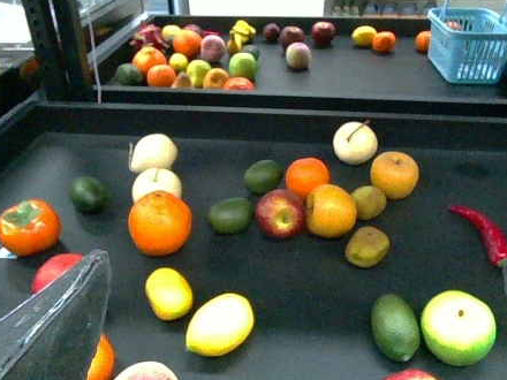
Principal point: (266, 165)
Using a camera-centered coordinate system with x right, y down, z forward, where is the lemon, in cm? -5.5, 19.0, 55.4
